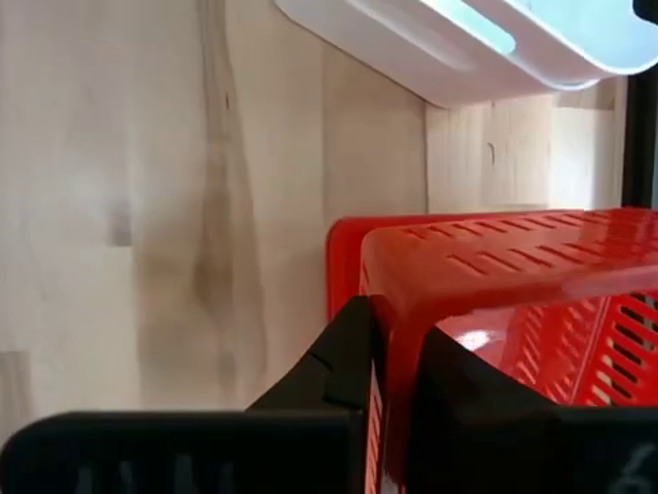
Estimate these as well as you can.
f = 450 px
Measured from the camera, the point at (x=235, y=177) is 21.6 centimetres away.
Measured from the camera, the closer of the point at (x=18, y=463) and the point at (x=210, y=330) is the point at (x=18, y=463).
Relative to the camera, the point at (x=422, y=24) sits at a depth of 15.5 centimetres.
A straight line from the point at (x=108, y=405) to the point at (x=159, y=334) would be 4.0 centimetres long.
